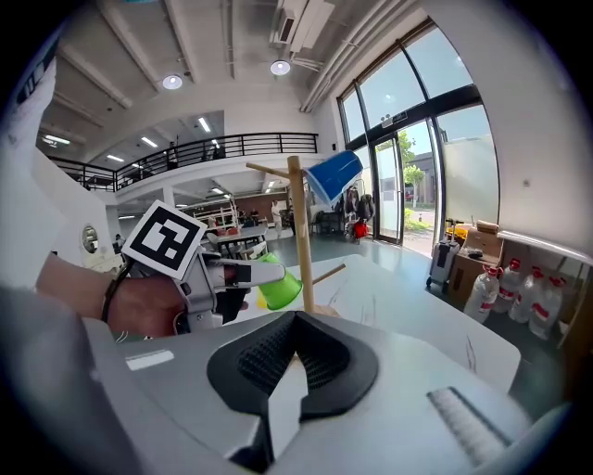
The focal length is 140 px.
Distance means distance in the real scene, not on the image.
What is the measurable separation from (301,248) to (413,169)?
324.6 cm

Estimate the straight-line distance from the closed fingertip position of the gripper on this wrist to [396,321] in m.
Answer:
0.32

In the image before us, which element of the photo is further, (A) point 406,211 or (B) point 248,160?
(B) point 248,160

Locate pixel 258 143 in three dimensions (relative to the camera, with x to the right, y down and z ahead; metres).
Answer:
(-1.315, -3.333, 4.109)

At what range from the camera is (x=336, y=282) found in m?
0.47

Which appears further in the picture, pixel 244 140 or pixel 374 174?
pixel 244 140

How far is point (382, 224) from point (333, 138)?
119.33 inches

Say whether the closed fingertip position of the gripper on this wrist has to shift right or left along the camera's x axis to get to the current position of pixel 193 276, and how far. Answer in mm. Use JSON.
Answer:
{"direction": "left", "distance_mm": 96}

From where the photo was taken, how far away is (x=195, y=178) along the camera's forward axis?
11.981 ft

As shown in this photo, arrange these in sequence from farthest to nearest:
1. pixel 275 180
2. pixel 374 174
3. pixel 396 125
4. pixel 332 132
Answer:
pixel 275 180 → pixel 332 132 → pixel 374 174 → pixel 396 125

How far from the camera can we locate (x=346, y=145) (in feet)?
11.94

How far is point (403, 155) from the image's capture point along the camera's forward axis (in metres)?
2.18

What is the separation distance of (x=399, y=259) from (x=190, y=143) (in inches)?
264.44

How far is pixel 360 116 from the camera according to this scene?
282.8cm

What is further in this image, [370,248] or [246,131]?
[246,131]

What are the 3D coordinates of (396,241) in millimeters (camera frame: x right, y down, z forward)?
(2259, 9, 2795)

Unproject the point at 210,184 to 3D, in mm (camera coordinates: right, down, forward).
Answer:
(-3389, -2255, 4798)

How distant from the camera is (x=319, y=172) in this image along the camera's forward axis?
0.19 metres

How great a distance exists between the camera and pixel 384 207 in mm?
3002

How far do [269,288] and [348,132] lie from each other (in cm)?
495.1

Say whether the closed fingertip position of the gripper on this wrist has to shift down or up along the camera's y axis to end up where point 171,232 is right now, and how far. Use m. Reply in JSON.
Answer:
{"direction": "up", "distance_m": 0.062}

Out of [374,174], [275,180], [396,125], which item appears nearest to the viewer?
[396,125]

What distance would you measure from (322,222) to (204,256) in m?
4.74

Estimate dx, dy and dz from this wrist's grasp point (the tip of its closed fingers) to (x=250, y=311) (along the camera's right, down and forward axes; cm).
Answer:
(-12.6, 14.9, 26.3)

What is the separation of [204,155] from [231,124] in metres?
1.40

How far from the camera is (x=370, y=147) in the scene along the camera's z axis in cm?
283.6

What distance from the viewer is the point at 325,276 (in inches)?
10.14
